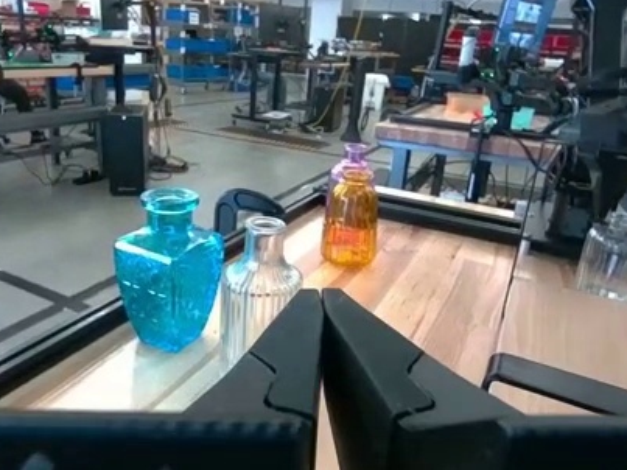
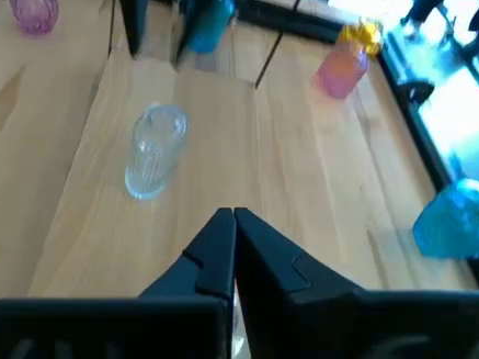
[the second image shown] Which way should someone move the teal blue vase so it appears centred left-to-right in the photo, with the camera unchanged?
Left.

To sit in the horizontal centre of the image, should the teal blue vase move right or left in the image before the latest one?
Right.

